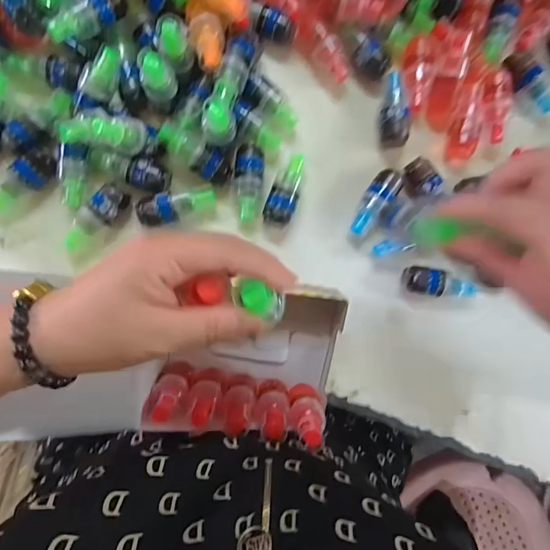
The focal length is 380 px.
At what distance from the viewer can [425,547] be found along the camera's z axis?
0.697ft

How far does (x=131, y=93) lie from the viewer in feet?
1.224

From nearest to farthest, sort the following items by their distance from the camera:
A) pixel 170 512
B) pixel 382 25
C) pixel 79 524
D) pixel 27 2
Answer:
pixel 79 524, pixel 170 512, pixel 27 2, pixel 382 25

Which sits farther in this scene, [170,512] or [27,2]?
[27,2]

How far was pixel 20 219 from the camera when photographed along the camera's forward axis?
0.373 metres

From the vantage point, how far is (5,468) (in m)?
0.503

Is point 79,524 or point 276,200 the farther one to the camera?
point 276,200

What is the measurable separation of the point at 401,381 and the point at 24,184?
1.417 ft

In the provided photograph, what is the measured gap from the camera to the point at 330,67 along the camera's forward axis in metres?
0.397

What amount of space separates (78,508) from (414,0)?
0.529 m

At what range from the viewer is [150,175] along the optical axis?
36.5cm

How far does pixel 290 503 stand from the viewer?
0.748ft

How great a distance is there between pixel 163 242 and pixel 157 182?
0.667 feet

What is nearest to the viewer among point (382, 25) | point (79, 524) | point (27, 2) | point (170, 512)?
point (79, 524)

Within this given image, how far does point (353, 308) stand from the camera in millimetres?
408

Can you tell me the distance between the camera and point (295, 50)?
415 millimetres

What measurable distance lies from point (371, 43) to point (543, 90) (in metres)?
0.203

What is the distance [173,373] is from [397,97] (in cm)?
36.2

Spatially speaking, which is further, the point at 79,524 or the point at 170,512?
the point at 170,512

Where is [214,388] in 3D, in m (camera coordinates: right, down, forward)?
(-0.056, 0.107, 0.352)

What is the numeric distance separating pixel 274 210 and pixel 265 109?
0.106 m

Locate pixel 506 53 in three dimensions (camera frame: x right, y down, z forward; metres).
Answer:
(0.265, -0.254, 0.430)

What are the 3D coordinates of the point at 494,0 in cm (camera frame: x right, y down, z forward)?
(24.8, -31.0, 42.4)
